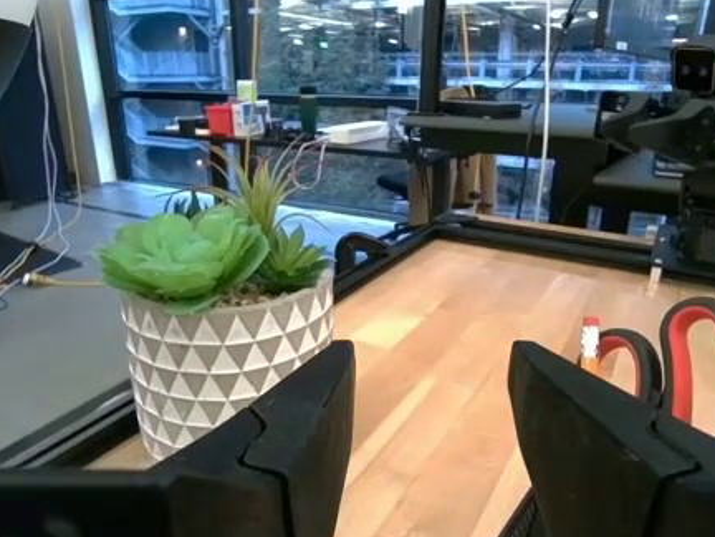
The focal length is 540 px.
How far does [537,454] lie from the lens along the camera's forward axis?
0.090 metres

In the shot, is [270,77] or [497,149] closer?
[497,149]

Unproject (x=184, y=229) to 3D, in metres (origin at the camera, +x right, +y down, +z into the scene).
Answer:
(-0.104, -0.023, 0.324)

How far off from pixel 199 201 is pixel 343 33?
350.3cm

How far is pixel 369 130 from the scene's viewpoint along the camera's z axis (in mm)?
2305

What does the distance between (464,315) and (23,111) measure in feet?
14.347

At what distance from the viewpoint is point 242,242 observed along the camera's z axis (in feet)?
1.003

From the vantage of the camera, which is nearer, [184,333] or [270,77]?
[184,333]

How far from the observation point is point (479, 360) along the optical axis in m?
0.488

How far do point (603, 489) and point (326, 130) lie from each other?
2450 millimetres

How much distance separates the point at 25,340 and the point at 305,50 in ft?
8.172

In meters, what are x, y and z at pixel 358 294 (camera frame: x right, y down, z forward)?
(0.001, 0.030, 0.631)

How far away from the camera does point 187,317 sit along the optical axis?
0.949 ft

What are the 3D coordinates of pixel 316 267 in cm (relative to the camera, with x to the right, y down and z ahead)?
(-2.6, -0.1, 34.8)

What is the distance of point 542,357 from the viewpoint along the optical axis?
9.5 cm

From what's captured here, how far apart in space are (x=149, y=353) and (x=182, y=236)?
7.0 centimetres

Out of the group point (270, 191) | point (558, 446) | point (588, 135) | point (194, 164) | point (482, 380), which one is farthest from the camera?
point (194, 164)

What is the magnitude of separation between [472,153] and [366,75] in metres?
2.598

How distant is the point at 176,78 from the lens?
13.784 ft

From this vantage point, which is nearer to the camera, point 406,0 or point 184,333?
point 184,333

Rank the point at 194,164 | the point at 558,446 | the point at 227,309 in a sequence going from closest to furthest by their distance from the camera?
the point at 558,446, the point at 227,309, the point at 194,164

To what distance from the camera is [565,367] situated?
9.0cm

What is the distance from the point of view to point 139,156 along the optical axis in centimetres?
458.4
